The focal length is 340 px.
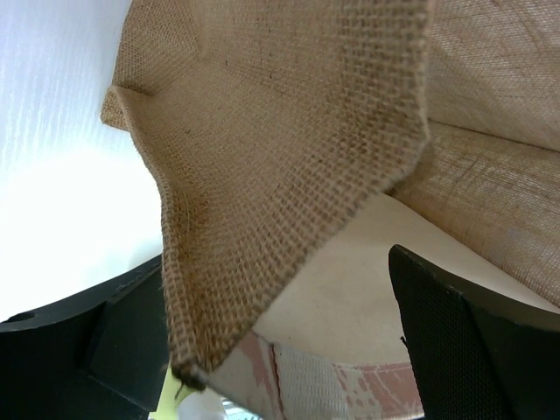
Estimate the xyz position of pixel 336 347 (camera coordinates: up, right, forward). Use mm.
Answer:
(-69, 26, 170)

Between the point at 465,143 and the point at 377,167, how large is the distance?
328mm

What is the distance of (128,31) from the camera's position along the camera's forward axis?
243mm

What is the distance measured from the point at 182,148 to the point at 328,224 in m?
0.112

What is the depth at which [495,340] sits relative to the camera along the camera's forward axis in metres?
0.070

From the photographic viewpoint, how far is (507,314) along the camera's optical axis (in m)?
0.074

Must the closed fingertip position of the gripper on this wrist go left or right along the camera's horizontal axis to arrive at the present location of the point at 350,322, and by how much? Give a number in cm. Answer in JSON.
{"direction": "right", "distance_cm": 3.7}

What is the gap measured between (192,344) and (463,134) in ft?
1.194

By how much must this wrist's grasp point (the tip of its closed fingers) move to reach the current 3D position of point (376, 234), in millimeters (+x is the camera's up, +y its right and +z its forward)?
(-3, 81, 156)

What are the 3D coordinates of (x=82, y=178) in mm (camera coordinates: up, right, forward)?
(26, -160, 269)

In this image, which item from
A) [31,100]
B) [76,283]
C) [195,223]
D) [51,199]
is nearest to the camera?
[195,223]

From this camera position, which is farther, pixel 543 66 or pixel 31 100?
pixel 31 100

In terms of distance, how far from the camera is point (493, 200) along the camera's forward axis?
0.307 meters

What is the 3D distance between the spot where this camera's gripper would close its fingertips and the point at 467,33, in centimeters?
18.4

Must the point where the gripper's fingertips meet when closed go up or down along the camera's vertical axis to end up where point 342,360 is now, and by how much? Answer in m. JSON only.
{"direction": "down", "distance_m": 0.053}

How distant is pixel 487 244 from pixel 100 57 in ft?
1.167

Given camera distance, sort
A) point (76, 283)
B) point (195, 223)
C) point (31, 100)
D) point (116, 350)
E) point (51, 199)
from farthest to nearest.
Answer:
point (76, 283), point (51, 199), point (31, 100), point (195, 223), point (116, 350)

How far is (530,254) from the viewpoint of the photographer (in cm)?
27.8

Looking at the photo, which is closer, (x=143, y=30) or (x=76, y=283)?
(x=143, y=30)

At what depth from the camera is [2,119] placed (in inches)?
9.14

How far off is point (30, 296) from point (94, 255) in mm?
59

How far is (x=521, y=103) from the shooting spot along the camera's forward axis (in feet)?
0.804

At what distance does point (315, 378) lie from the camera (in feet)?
0.445

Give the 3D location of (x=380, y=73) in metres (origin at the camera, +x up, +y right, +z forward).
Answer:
(0.028, 0.019, 0.069)

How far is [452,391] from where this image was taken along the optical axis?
9.0 centimetres

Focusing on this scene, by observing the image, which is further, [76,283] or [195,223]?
[76,283]

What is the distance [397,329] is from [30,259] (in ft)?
0.929
